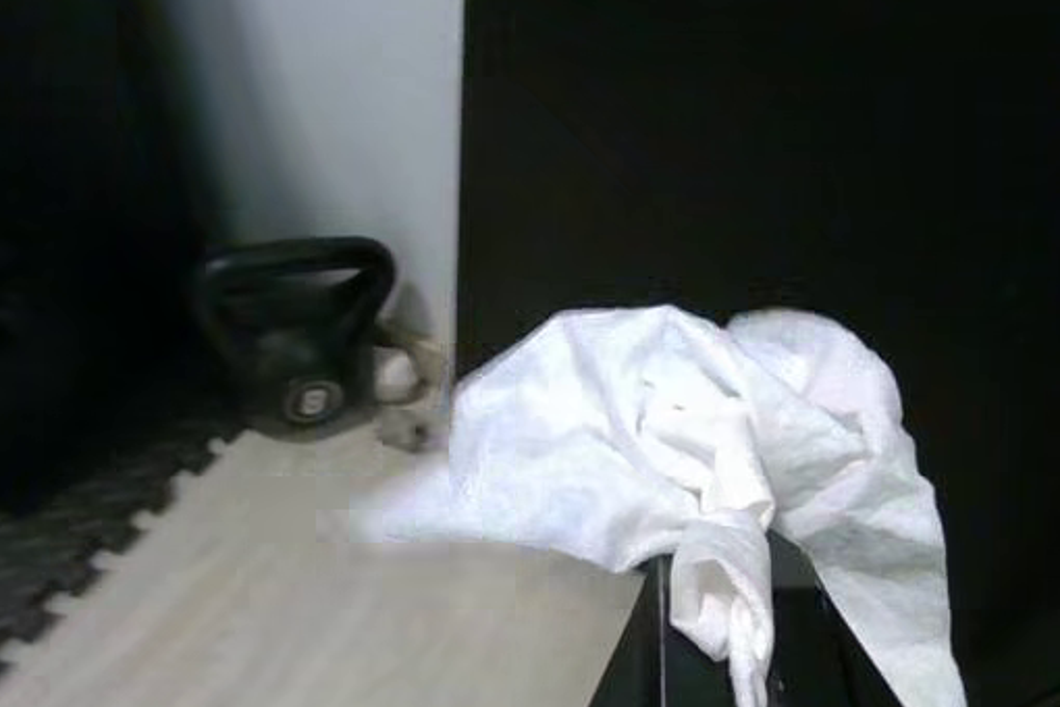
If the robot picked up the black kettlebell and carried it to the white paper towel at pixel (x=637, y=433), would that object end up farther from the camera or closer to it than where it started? Closer
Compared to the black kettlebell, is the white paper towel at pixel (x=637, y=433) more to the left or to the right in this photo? Right
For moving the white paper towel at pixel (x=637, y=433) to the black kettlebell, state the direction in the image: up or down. Up
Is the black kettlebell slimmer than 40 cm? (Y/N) Y
